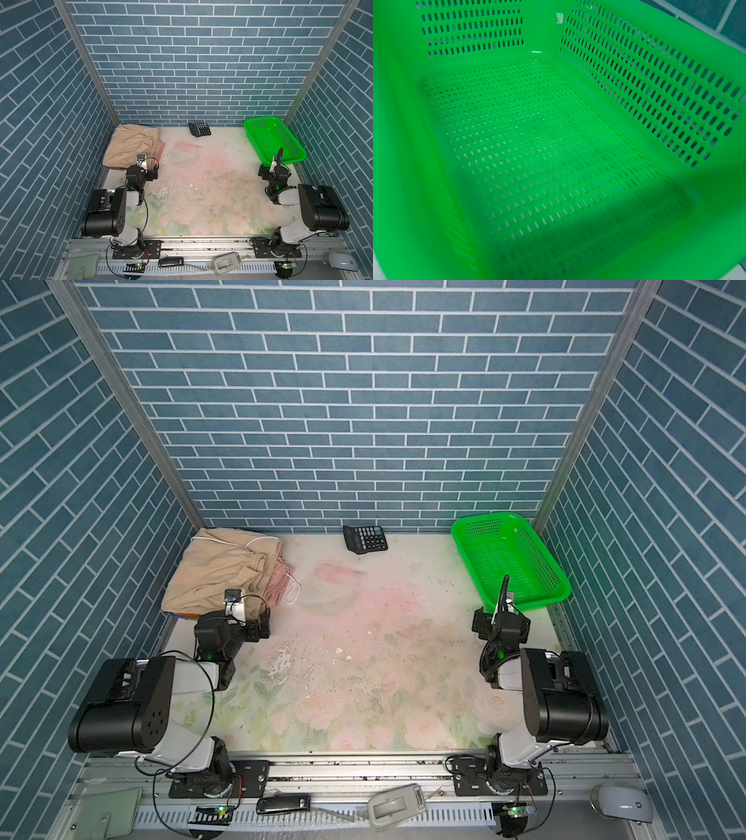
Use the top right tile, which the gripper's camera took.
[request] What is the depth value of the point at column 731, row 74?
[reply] About 0.201 metres
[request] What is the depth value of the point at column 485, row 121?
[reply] About 0.258 metres
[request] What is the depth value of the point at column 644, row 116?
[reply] About 0.267 metres
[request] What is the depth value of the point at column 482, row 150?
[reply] About 0.228 metres
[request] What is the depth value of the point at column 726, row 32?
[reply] About 0.299 metres
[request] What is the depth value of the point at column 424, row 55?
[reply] About 0.284 metres
